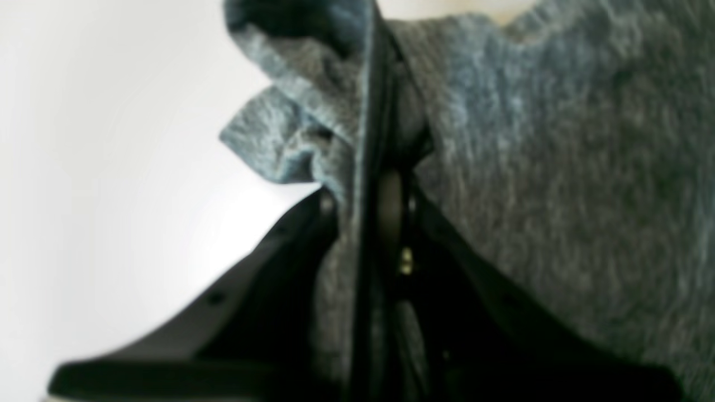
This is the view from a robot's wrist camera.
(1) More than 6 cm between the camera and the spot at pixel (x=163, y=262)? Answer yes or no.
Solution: yes
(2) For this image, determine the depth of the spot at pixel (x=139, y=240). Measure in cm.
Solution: That's 13.9 cm.
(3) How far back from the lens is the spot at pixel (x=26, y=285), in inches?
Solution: Roughly 6.1 in from the viewpoint.
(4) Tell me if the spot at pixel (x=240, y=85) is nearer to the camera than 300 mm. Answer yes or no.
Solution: yes
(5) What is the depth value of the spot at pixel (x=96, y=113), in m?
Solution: Somewhere near 0.134 m.
